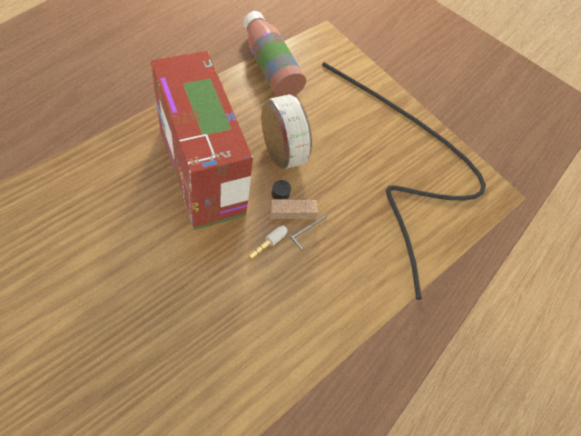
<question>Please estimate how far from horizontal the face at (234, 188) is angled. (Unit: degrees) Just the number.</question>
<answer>90</answer>
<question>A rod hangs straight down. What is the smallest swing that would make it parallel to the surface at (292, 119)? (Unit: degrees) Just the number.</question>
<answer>72</answer>
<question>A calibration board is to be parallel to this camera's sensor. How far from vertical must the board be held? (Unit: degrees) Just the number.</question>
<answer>60</answer>
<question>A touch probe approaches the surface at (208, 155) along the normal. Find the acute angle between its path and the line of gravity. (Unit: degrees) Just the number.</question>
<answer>0</answer>
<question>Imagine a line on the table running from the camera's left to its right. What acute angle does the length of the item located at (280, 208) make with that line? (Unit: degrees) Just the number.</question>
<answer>4</answer>
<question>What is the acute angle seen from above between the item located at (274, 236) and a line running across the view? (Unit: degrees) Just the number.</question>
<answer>45</answer>
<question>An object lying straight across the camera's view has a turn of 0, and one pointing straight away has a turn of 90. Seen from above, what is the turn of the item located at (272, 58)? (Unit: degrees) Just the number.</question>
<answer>66</answer>
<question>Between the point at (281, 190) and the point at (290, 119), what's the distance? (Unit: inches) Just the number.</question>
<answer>3</answer>
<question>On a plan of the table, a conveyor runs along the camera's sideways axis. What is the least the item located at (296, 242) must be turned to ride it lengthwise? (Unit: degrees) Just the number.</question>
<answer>38</answer>
